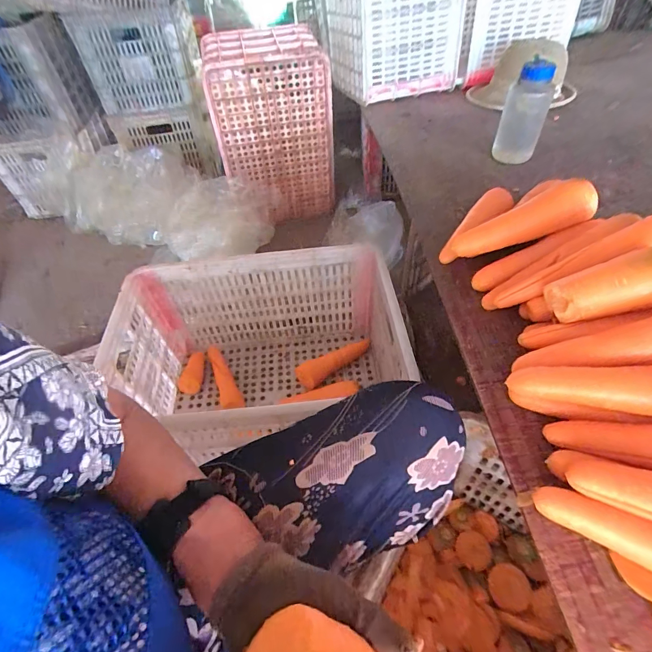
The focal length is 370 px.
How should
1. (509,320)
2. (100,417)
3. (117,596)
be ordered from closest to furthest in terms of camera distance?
(117,596) < (100,417) < (509,320)

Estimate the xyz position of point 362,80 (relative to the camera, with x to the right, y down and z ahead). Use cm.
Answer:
(10.3, -70.4, 105.1)

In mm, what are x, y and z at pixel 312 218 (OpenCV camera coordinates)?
(-50, -388, 1331)

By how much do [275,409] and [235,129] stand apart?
86.7cm

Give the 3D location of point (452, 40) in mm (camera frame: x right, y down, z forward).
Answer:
(341, -772, 997)

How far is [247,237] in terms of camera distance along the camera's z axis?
1.106m

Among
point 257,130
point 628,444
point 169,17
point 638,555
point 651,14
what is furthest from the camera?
point 651,14

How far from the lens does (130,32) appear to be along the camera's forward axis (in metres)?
1.248

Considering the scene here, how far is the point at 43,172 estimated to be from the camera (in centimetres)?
122.0

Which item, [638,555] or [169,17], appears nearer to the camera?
[638,555]

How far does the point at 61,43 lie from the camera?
3.619 feet

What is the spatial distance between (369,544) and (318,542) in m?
0.047

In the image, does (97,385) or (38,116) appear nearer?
(97,385)

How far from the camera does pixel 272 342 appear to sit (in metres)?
0.934

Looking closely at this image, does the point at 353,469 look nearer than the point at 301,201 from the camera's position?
Yes

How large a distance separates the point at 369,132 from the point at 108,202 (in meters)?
0.870

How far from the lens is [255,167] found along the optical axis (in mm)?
1138

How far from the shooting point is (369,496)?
12.98 inches

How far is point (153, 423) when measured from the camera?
1.202 feet

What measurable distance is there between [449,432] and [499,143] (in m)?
0.688

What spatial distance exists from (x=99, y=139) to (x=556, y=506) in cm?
159.1

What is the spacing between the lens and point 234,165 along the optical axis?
1.126 m

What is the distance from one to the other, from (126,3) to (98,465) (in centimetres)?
152.3
